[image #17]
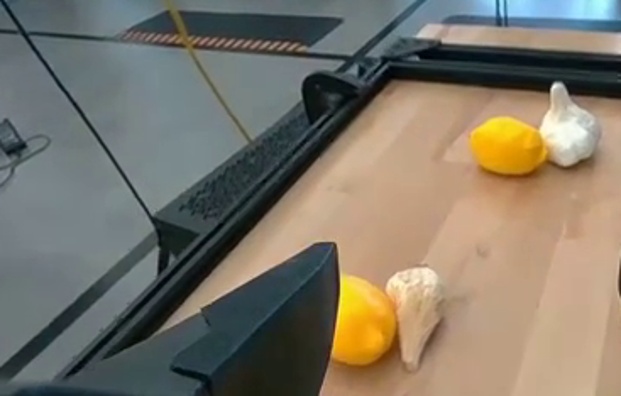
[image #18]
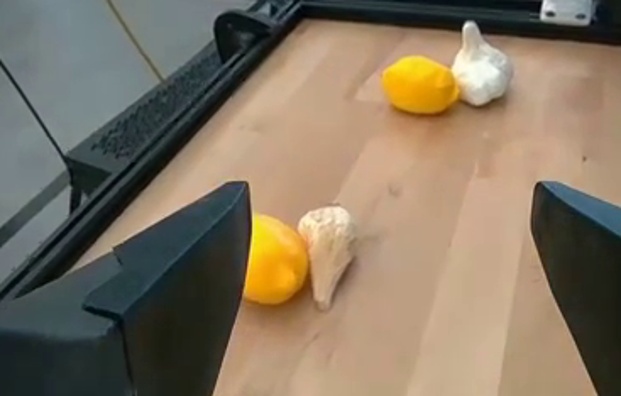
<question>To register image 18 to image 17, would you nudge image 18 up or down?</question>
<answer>down</answer>
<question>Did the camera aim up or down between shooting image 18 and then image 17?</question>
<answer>up</answer>
